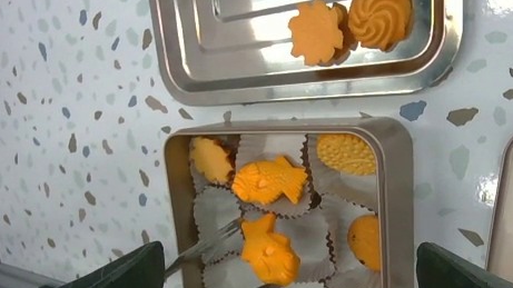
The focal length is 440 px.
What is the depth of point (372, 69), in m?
0.298
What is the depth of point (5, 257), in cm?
69.5
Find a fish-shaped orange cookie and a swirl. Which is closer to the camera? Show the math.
Fish-shaped orange cookie: at (268, 254), depth ≈ 31.6 cm
Swirl: at (380, 12), depth ≈ 27.5 cm
Compare the depths: 27.5 < 31.6
Closer: swirl
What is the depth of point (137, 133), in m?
0.447
